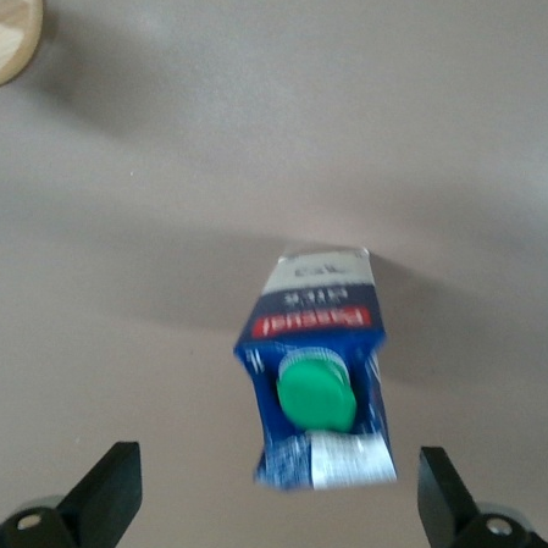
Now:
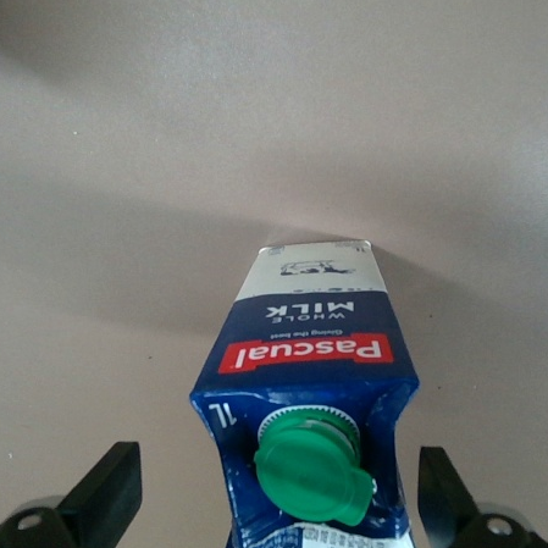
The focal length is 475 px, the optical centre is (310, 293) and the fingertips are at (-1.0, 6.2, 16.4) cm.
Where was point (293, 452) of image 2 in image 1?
[301, 383]
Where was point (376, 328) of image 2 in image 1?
[361, 305]
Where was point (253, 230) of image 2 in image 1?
[272, 244]
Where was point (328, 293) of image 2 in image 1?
[330, 286]
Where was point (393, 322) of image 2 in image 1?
[374, 302]
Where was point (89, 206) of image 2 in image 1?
[142, 230]
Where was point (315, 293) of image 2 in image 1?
[320, 287]
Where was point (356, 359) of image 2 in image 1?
[346, 325]
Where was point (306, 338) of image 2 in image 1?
[311, 313]
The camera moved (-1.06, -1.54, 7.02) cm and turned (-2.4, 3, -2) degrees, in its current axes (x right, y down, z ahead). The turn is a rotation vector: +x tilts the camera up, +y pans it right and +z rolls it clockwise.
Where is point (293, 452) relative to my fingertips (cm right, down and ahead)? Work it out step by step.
Same point in image 1: (301, 383)
Lens distortion: small
Corrected for the turn = (301, 383) rotated by (2.4, -3, 2) degrees = (273, 362)
Parallax in y = 362 - 452 = -90 px
Pixels from centre = 362 - 293 = 69 px
Depth = (focal length * move down - pixels from centre * move ahead) / parallax = (475 * (-1.54) - 69 * 7.02) / (-90) = (-731.5 - 484.38) / (-90) = -1215.88 / (-90) = 13.5 cm
Right of the camera = (x - centre x) * depth / focal length = (293 - 310) * 13.5 / 475 = -0.5 cm
Down from the camera = (y - centre y) * depth / focal length = (452 - 293) * 13.5 / 475 = 4.5 cm
Offset = (right, down, depth) - fingertips = (-0.5, 4.5, 13.5) - (-1.0, 6.2, 16.4) = (0.5, -1.7, -2.9) cm
If I closed now, would that point be between the fingertips? no
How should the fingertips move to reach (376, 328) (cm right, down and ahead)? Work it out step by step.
Same point in image 1: (361, 305)
Lens distortion: small
Corrected for the turn = (361, 305) rotated by (2.4, -3, 2) degrees = (336, 286)
Parallax in y = 286 - 328 = -42 px
Pixels from centre = 286 - 293 = -7 px
Depth = (focal length * move down - pixels from centre * move ahead) / parallax = (475 * (-1.54) - (-7) * 7.02) / (-42) = (-731.5 - (-49.14)) / (-42) = -682.36 / (-42) = 16.2 cm
Right of the camera = (x - centre x) * depth / focal length = (376 - 310) * 16.2 / 475 = 2.3 cm
Down from the camera = (y - centre y) * depth / focal length = (328 - 293) * 16.2 / 475 = 1.2 cm
Offset = (right, down, depth) - fingertips = (2.3, 1.2, 16.2) - (-1.0, 6.2, 16.4) = (3.3, -5.0, -0.2) cm
If I closed now, would that point be between the fingertips? no
